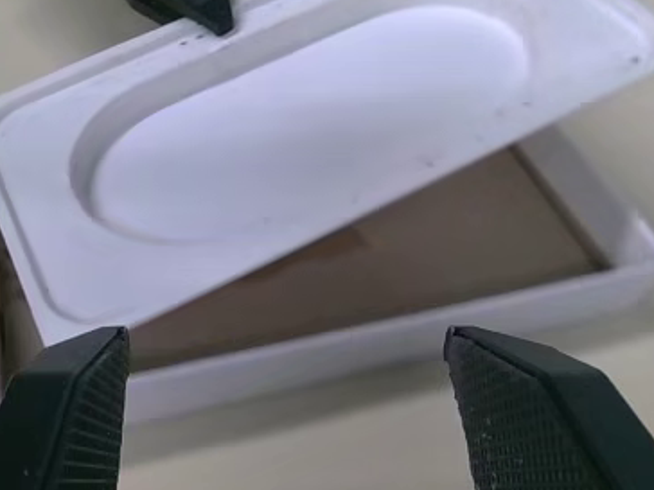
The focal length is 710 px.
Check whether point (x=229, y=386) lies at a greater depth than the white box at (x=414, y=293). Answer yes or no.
No
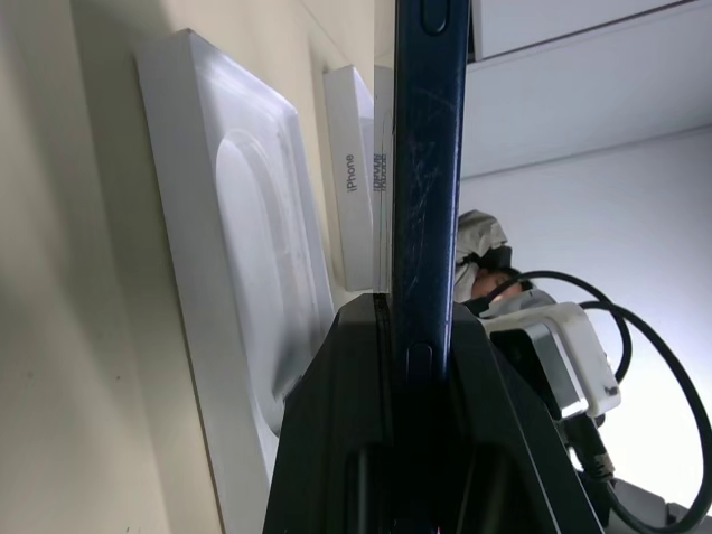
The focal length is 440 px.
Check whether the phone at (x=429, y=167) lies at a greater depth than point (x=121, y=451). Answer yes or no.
No
